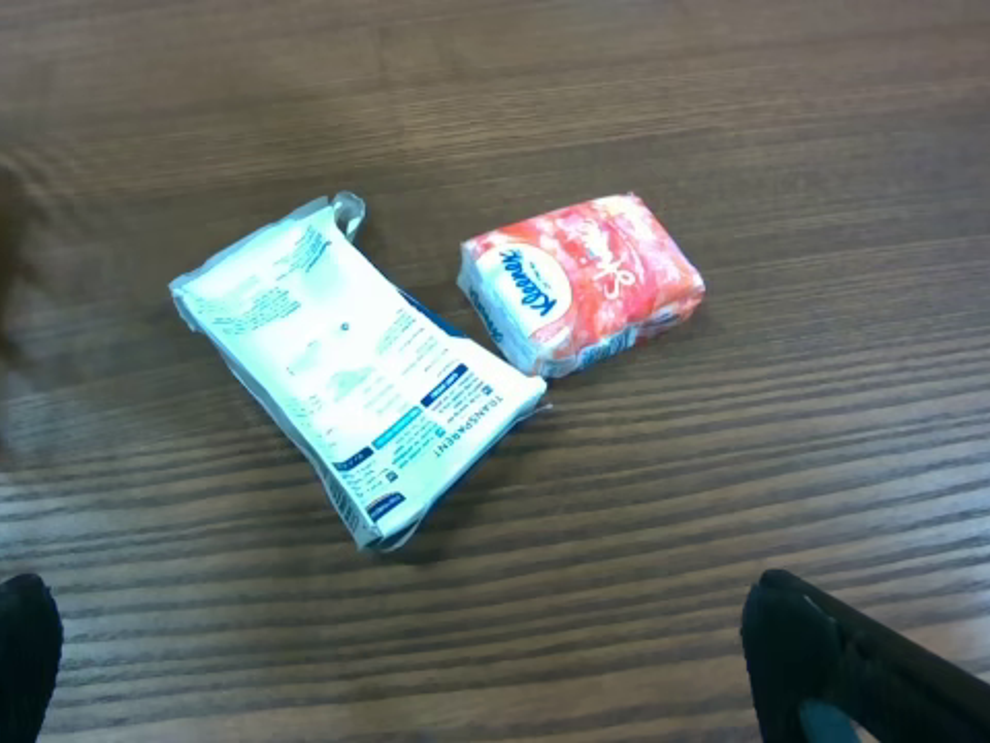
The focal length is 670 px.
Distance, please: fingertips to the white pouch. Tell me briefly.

Distance from the claw tips to the white pouch is estimated at 121 mm.

